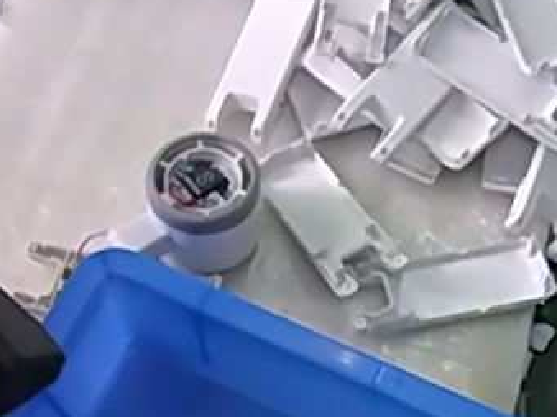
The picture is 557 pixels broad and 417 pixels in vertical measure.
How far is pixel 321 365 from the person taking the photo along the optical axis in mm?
442

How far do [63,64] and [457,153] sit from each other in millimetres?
250

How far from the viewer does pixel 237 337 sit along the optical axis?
1.488 feet

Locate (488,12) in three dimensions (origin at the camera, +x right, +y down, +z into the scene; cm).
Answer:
(11.7, -11.0, 57.6)

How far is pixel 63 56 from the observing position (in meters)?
0.635

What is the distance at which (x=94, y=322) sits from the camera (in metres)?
0.463

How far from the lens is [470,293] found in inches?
20.87

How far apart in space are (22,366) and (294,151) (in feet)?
0.886

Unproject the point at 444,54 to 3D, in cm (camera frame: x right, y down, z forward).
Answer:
(9.1, -8.4, 56.4)

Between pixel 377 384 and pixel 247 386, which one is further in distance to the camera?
pixel 247 386

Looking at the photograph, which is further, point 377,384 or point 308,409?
point 308,409

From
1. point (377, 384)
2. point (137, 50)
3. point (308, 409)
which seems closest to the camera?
point (377, 384)

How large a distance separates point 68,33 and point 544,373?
0.351m

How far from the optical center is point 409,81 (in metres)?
0.561

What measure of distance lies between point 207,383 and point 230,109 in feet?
0.543

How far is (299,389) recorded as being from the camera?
471 mm

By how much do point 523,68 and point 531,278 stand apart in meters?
0.114

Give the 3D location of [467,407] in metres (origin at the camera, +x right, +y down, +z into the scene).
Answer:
(0.079, 0.084, 0.428)

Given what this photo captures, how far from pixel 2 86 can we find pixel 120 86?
7.3 cm

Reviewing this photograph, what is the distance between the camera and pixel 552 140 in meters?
0.543

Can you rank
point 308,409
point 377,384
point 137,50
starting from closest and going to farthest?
point 377,384, point 308,409, point 137,50

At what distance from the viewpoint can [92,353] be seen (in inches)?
18.55

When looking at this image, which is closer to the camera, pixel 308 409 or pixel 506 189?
pixel 308 409
